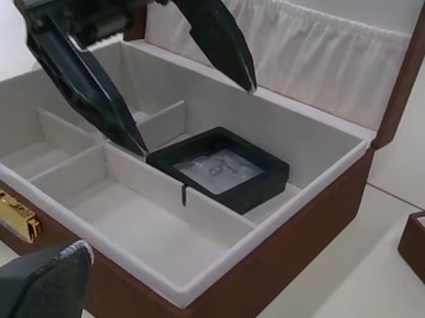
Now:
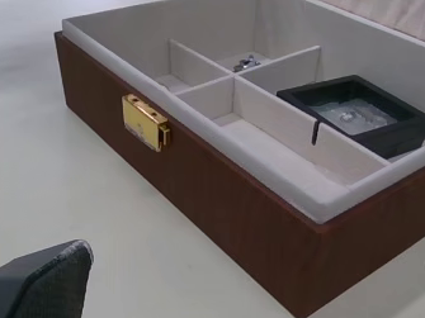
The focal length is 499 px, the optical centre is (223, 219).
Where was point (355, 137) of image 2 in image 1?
[221, 196]
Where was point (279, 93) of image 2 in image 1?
[149, 157]
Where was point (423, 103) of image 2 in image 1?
[280, 151]
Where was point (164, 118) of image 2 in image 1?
[32, 212]
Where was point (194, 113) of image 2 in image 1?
[59, 207]
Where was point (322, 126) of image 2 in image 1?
[189, 190]
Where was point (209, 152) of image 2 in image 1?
hidden
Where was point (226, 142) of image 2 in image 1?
[91, 236]
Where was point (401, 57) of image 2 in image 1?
[256, 111]
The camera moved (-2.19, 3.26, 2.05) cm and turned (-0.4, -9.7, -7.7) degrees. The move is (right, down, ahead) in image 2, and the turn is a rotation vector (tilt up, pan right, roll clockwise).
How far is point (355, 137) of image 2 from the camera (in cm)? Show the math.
Same point in image 1: (221, 196)
Lens distortion: small
Corrected for the turn = (221, 196) rotated by (0.4, 9.7, 7.7) degrees = (309, 198)
Shift in y = 198 - 137 = 61 px
Pixels from centre = 198 - 219 = -21 px
Depth = (focal length * move down - pixels from centre * move ahead) / shift = (499 * 3.26 - (-21) * 2.05) / 61 = (1626.74 - (-43.05)) / 61 = 1669.79 / 61 = 27.4 cm
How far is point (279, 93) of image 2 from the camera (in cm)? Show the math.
Same point in image 1: (149, 157)
Lens distortion: small
Corrected for the turn = (149, 157) rotated by (0.4, 9.7, 7.7) degrees = (243, 150)
Shift in y = 150 - 93 = 57 px
Pixels from centre = 150 - 219 = -69 px
Depth = (focal length * move down - pixels from centre * move ahead) / shift = (499 * 3.26 - (-69) * 2.05) / 57 = (1626.74 - (-141.45)) / 57 = 1768.19 / 57 = 31.0 cm
